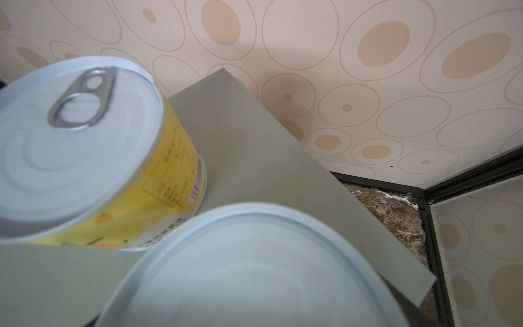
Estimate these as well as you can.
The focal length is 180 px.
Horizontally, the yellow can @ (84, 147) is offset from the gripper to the left.
